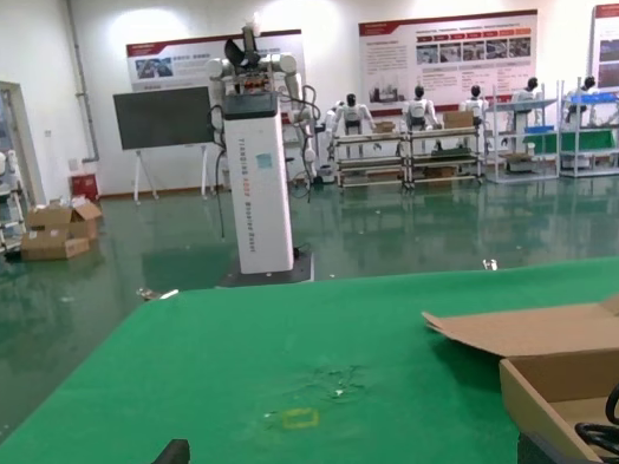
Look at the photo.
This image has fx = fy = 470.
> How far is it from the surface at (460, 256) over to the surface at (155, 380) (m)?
3.02
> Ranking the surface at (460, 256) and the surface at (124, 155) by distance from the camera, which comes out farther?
surface at (124, 155)
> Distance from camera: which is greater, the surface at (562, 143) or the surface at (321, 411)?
surface at (562, 143)
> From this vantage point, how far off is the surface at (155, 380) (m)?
0.61
